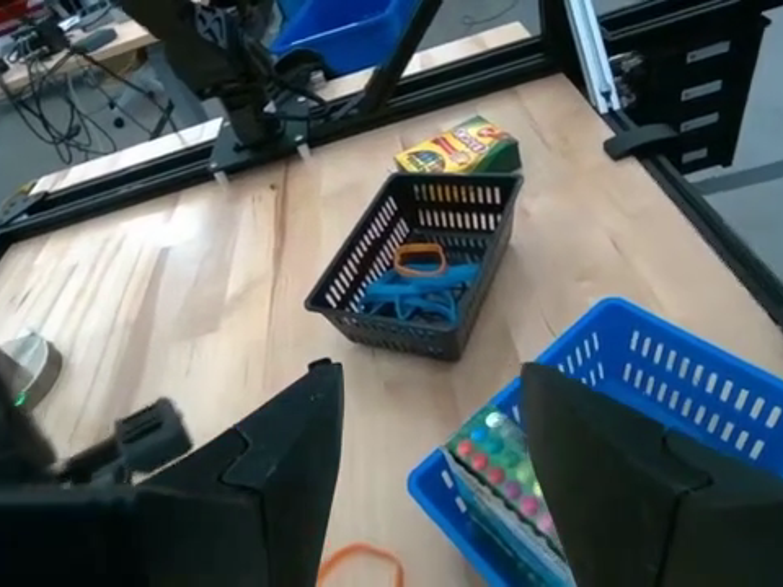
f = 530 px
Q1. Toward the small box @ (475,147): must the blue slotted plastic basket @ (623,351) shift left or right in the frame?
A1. left

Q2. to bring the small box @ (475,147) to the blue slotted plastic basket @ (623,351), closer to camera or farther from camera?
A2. closer

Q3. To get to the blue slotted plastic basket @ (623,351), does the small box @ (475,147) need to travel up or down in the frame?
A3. down

